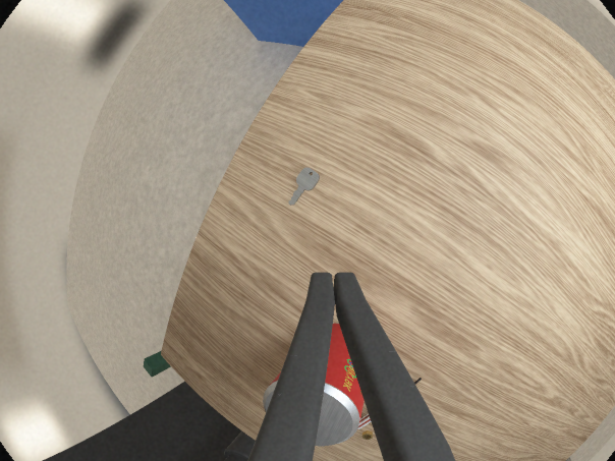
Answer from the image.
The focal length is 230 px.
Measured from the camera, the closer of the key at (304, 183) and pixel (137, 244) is the key at (304, 183).
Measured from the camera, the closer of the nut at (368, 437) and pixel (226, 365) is the nut at (368, 437).
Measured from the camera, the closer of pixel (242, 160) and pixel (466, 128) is pixel (466, 128).
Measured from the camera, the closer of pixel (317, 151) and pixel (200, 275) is pixel (317, 151).
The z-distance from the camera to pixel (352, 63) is 22.4 cm.
